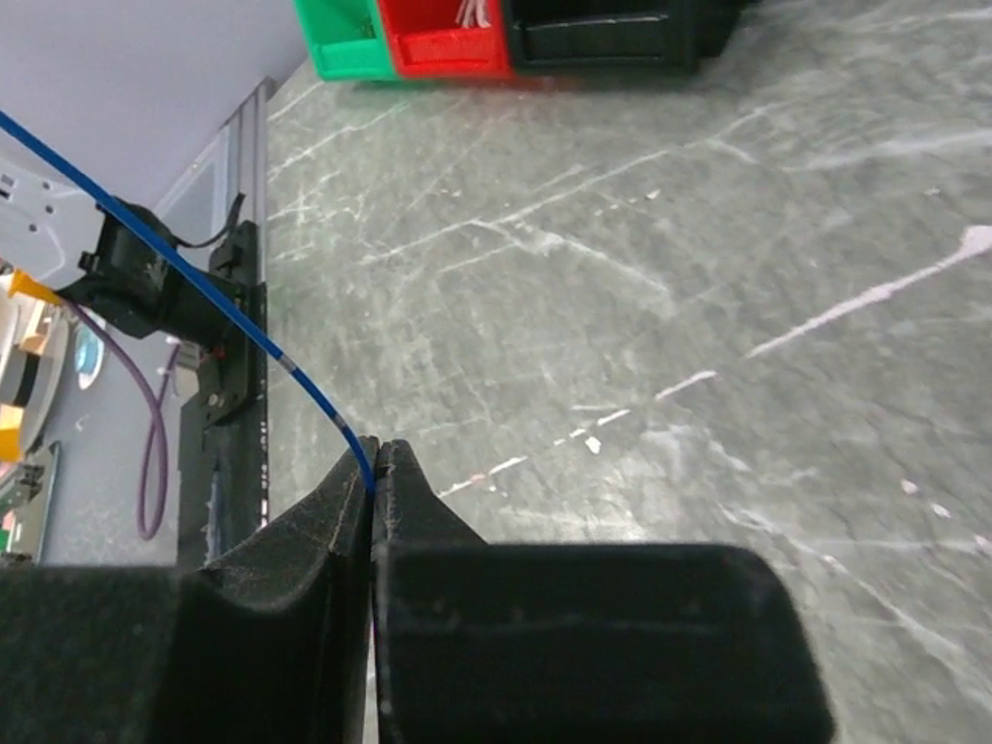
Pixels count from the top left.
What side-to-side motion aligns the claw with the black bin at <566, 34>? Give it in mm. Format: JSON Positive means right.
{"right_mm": 89}

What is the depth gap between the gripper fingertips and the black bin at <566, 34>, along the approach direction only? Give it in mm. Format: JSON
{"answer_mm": 282}

